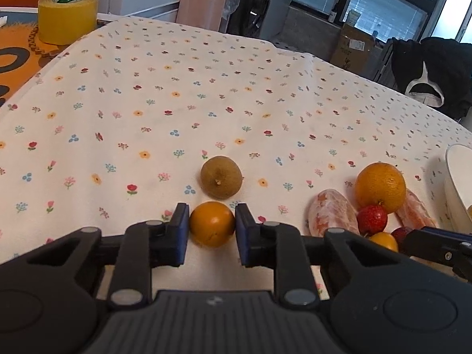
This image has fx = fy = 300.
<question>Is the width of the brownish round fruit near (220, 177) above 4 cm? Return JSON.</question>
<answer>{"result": false}</answer>
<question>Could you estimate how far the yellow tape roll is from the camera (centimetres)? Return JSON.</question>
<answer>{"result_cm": 29.6}</answer>
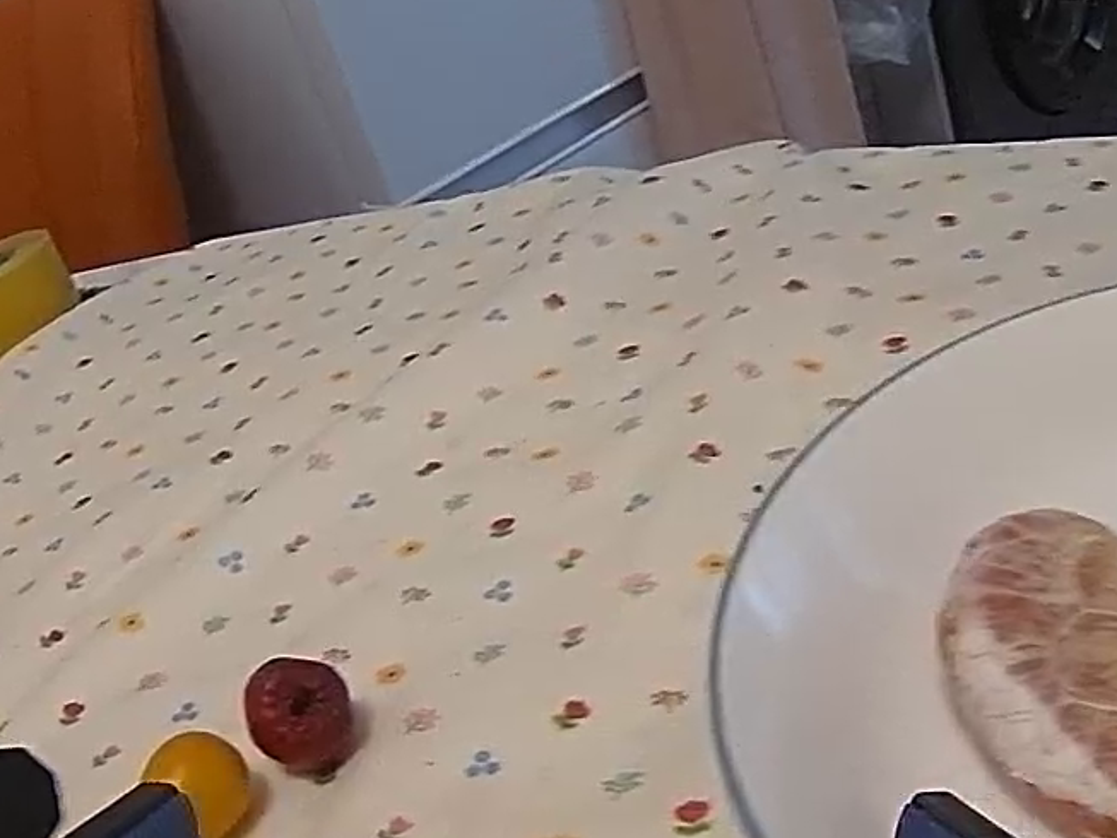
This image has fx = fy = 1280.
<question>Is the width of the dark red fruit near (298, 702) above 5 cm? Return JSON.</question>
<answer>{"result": false}</answer>
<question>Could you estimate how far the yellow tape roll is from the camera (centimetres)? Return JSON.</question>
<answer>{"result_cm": 55.6}</answer>
